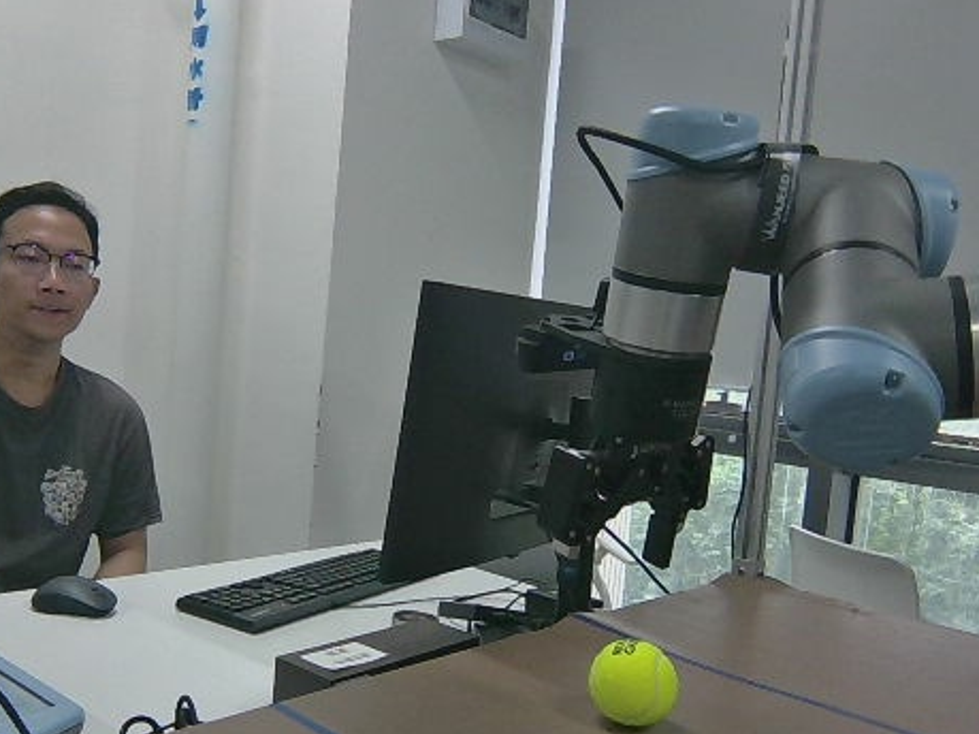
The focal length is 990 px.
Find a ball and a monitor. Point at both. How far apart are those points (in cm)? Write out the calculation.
Ball: pixel (632, 679), depth ≈ 77.1 cm
Monitor: pixel (474, 444), depth ≈ 109.2 cm
Offset in the image plane ≈ 19.9 cm
Depth offset = 109.2 − 77.1 = 32.1 cm
Total distance = √(offset in the image plane² + depth offset²) = √(19.9² + 32.1²) = 37.8 cm
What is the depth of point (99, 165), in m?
2.435
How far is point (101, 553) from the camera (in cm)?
172.0
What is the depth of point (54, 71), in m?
2.334
